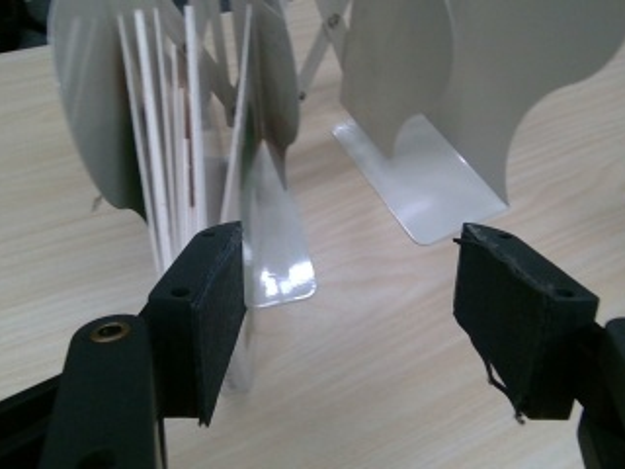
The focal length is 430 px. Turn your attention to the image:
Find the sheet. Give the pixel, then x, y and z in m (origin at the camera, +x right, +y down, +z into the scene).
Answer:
[270, 229], at (-0.030, -0.003, 0.306)

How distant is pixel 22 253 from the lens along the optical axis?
28.9 cm

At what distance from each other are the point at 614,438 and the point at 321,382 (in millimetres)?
197

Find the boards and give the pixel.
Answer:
(165, 137)

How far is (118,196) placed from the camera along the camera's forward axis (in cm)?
17.5

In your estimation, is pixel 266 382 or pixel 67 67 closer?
pixel 67 67

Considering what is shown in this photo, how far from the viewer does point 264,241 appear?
300mm

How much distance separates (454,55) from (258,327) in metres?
0.19

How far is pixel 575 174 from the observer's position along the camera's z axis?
13.73 inches

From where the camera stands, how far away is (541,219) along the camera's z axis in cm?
32.1

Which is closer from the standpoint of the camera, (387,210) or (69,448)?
(69,448)

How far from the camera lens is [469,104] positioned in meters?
0.32

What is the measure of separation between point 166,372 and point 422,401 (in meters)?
0.20

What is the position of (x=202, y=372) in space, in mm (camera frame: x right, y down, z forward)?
(-19, 24, 73)

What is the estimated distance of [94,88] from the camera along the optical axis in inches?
6.53

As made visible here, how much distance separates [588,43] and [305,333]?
9.08 inches

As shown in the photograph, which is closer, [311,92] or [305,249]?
[305,249]

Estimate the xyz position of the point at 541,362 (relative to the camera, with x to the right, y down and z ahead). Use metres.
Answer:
(0.040, 0.023, 0.074)

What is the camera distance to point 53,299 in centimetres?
27.1
